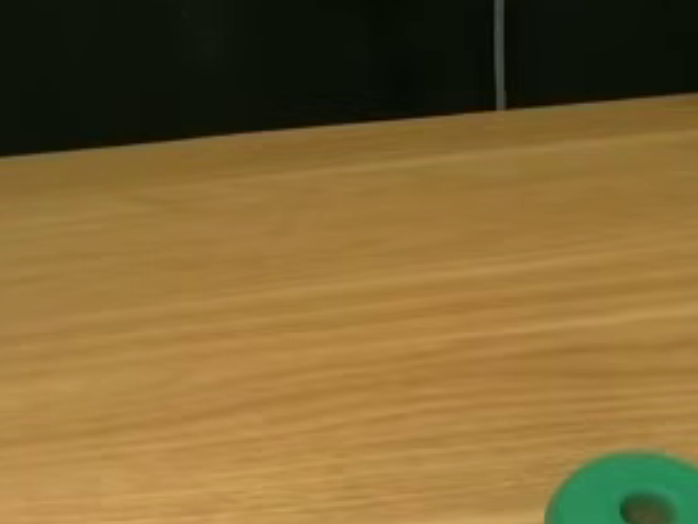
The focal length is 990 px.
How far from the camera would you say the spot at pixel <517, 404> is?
Roughly 360 mm.
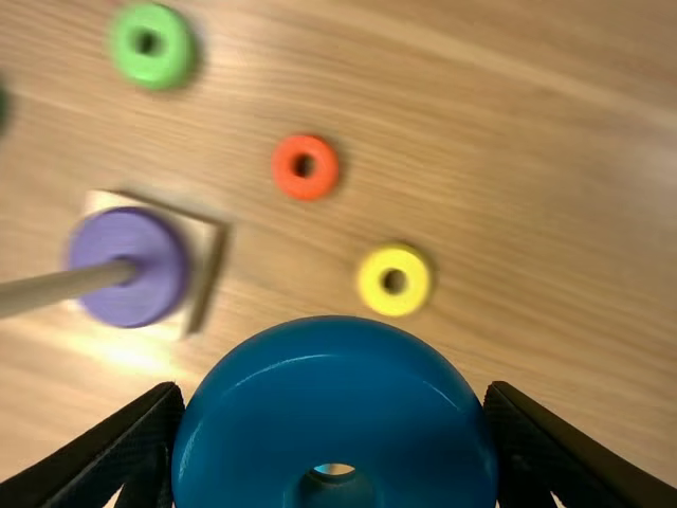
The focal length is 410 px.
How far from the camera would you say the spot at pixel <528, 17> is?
Roughly 270 mm.
